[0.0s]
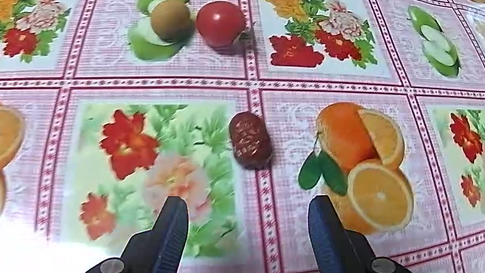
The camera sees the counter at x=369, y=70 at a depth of 0.233 m.
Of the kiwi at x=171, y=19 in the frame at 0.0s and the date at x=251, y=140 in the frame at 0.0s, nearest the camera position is the date.
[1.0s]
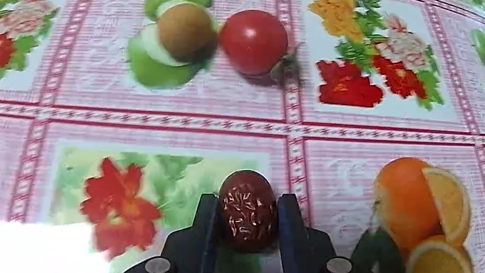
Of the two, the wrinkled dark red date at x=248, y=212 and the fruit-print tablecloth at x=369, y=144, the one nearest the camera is the wrinkled dark red date.
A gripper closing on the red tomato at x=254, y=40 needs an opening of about 0.035 m.
